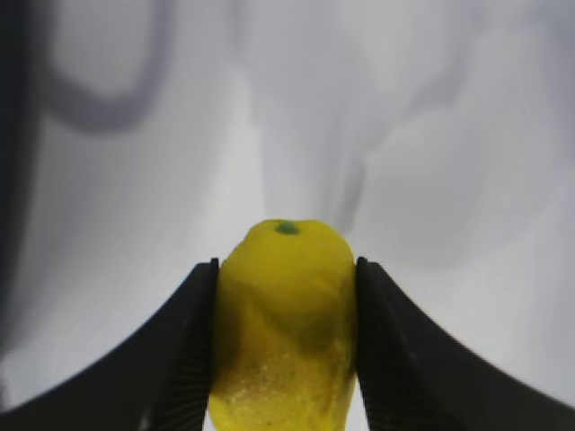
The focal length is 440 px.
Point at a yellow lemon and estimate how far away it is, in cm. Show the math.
Location: (284, 325)
Endpoints: (215, 323), (356, 328)
Size in pixels = √((356 − 215)² + (328 − 323)²) = 141 px
Real size ≈ 3.4 cm
Depth = focal length × real size / size in pixels = 440 × 3.4 / 141 = 10.6 cm
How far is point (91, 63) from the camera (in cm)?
19.5
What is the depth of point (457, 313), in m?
0.18
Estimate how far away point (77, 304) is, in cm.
22.0
